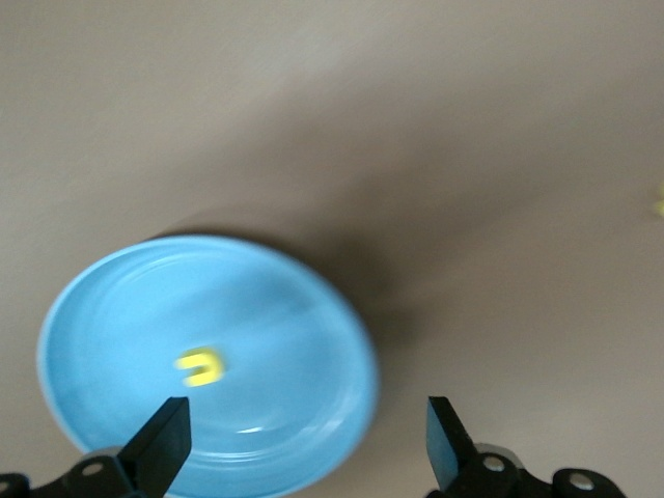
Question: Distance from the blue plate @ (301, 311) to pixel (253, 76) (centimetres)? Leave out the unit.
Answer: 13.2

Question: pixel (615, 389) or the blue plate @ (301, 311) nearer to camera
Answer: blue plate @ (301, 311)

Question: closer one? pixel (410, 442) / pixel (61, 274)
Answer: pixel (61, 274)

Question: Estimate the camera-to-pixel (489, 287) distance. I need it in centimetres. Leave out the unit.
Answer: 24.7

